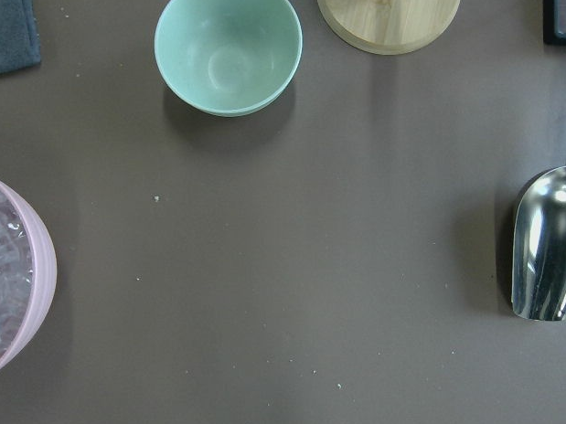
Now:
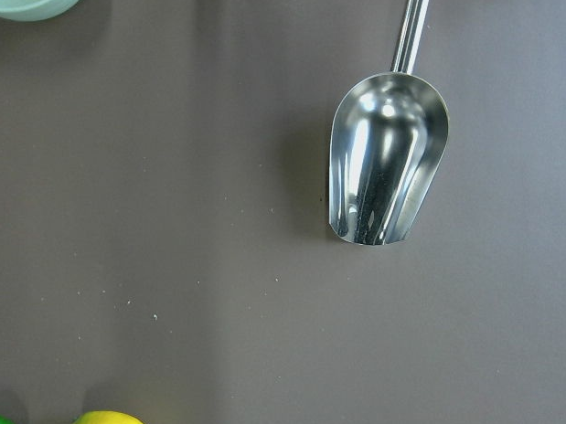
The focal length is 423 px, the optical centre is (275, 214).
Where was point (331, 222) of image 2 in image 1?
[513, 299]
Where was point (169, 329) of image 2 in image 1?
[352, 398]
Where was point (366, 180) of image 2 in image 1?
[542, 261]
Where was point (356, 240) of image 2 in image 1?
[531, 317]
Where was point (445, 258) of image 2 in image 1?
out of view
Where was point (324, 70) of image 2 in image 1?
[491, 156]
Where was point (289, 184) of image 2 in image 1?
[462, 261]
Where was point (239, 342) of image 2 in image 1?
[418, 412]
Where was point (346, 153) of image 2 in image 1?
[524, 237]
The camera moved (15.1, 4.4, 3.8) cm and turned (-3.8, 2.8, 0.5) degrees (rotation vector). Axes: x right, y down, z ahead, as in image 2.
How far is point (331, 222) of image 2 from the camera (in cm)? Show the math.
Same point in image 1: (513, 299)
Lens distortion: small
Without the rotation = (513, 299) rotated by (3.8, -2.8, -0.5) degrees = (485, 266)
Shift in x = 485 − 331 = 154 px
Pixels from centre = 485 − 275 = 210 px
Depth = (focal length × move right − pixels from centre × move ahead) / shift = (423 × 15.1 − 210 × 3.8) / 154 = (6387.3 − 798) / 154 = 5589.3 / 154 = 36.3 cm
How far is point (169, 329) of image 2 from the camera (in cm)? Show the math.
Same point in image 1: (352, 398)
Lens distortion: small
Without the rotation = (352, 398) rotated by (3.8, -2.8, -0.5) degrees = (331, 364)
Shift in x = 331 − 169 = 162 px
Pixels from centre = 331 − 275 = 56 px
Depth = (focal length × move right − pixels from centre × move ahead) / shift = (423 × 15.1 − 56 × 3.8) / 162 = (6387.3 − 212.8) / 162 = 6174.5 / 162 = 38.1 cm
